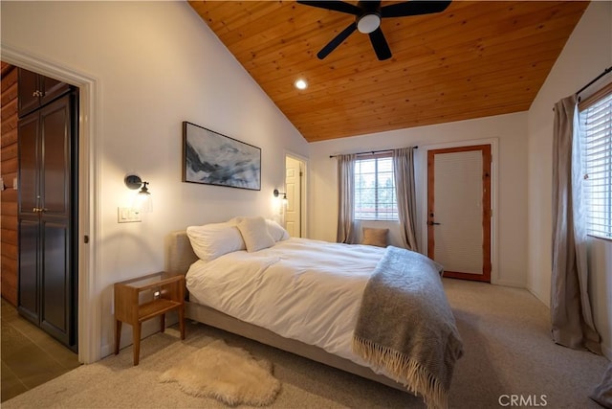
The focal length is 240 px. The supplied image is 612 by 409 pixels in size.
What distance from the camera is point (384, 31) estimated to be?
2.71 metres

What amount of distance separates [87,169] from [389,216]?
4.16 metres

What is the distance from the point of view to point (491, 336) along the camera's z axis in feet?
7.31

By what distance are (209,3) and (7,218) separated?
11.0ft

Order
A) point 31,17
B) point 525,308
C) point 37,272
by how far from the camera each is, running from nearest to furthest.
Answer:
point 31,17 → point 37,272 → point 525,308

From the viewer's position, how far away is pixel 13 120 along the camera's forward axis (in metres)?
2.53

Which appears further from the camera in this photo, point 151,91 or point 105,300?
point 151,91

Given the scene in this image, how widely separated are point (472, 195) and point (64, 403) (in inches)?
195

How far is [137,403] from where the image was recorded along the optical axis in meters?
1.47

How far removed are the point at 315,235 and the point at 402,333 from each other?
381cm

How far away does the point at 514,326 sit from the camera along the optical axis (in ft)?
7.95

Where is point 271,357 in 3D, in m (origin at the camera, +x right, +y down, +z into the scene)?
(-0.28, 1.22, 1.93)

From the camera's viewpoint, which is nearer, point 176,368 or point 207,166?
point 176,368

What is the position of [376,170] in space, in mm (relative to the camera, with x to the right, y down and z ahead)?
(1325, -631, 4551)

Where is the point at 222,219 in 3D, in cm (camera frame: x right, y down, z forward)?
(-109, 20, 314)

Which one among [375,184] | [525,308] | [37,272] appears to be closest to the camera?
[37,272]

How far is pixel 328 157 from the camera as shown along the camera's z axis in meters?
4.99

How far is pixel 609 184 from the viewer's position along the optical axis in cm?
196

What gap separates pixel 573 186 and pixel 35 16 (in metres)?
4.39

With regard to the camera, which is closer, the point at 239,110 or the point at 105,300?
the point at 105,300

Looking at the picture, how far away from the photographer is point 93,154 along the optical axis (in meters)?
1.88

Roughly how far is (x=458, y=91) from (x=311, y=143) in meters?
2.70

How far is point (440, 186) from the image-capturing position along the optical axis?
4.04 m
